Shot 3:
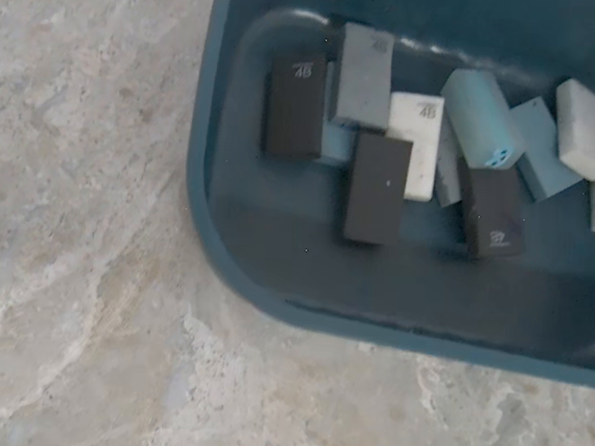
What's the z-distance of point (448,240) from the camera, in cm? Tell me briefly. The distance between the lens and point (448,240) is 28.1 centimeters.
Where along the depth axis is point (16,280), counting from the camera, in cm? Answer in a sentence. Relative to the camera, point (16,280) sits at a depth of 21.9 centimeters.
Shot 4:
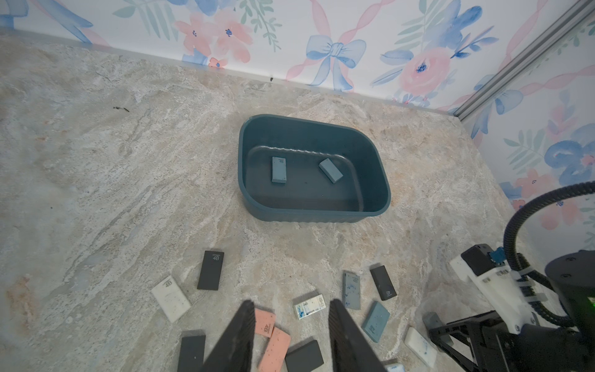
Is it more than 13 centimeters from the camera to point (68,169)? yes
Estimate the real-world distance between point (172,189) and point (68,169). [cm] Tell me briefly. distance from point (172,189) to point (68,169) is roughly 13.0 centimeters
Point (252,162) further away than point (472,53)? no
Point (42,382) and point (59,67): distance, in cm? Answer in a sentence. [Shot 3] A string stretched from point (42,382) to point (59,67) would measure 12.9 centimeters.
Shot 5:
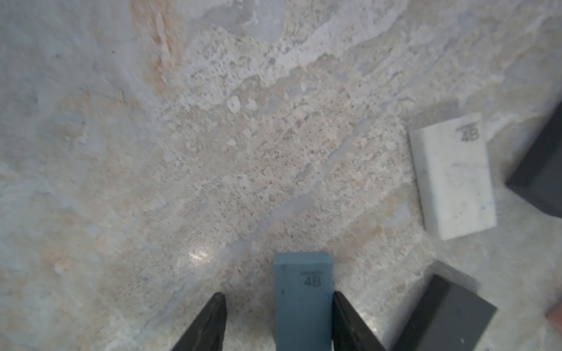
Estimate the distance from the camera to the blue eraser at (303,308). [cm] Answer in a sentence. Measured from the camera, the blue eraser at (303,308) is 8.5 centimeters away.
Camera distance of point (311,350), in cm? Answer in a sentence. Relative to the camera, point (311,350) sits at a depth of 8.5 centimeters.
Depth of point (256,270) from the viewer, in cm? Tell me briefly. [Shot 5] The range from the camera to point (256,270) is 9.5 centimeters.
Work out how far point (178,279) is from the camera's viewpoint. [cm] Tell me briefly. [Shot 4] From the lens, point (178,279) is about 26.2 centimeters away.
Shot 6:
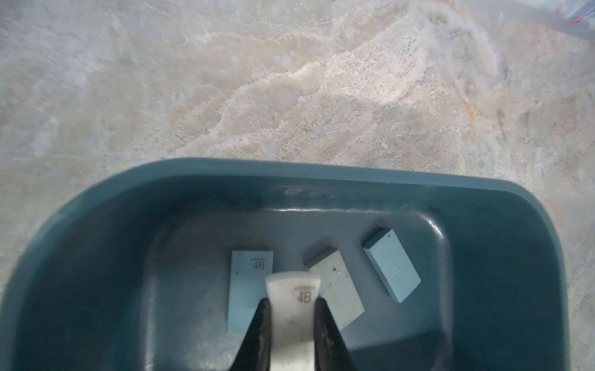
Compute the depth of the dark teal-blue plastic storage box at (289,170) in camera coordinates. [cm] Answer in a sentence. The dark teal-blue plastic storage box at (289,170) sits 7.7 centimeters from the camera.
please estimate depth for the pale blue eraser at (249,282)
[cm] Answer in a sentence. The range from the camera to the pale blue eraser at (249,282) is 12.2 centimeters.
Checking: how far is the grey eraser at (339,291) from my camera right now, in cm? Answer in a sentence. The grey eraser at (339,291) is at a depth of 13.7 centimeters.
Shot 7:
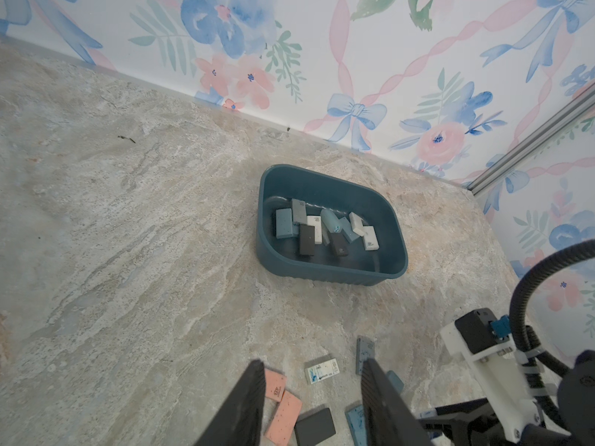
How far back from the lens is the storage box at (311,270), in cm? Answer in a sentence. The camera sees the storage box at (311,270) at a depth of 32.6 centimeters.
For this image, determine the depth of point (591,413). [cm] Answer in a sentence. From the viewpoint of this photo, point (591,413) is 12.3 centimeters away.
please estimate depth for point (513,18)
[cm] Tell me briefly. Point (513,18) is at a depth of 44.3 centimeters.
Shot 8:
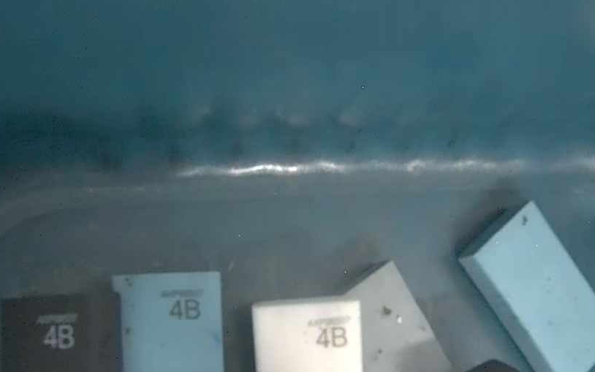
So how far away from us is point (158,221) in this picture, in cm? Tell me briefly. Point (158,221) sits 11.8 centimeters from the camera.
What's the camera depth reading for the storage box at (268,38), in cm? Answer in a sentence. From the look of it, the storage box at (268,38) is 8.6 centimeters from the camera.
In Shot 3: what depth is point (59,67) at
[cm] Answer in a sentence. From where the picture was taken, point (59,67) is about 24.2 centimeters away.
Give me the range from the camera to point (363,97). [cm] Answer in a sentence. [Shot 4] From where the picture was taken, point (363,97) is about 56.6 centimeters away.
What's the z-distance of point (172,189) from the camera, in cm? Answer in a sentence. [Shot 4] From where the picture was taken, point (172,189) is about 30.9 centimeters away.
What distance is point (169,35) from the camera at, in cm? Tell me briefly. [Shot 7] Measured from the camera, point (169,35) is 44.4 centimeters away.
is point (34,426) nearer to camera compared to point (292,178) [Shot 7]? yes
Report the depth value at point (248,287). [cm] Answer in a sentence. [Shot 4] From where the picture was taken, point (248,287) is about 28.0 centimeters away.
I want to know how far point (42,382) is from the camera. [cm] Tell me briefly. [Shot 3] The z-distance from the camera to point (42,382) is 21.5 centimeters.
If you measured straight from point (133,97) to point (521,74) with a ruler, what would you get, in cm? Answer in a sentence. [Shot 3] The segment joining point (133,97) and point (521,74) has a length of 20.0 centimeters.
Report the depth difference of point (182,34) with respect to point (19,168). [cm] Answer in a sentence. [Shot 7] From the camera, point (182,34) is more distant than point (19,168) by 12.6 centimeters.
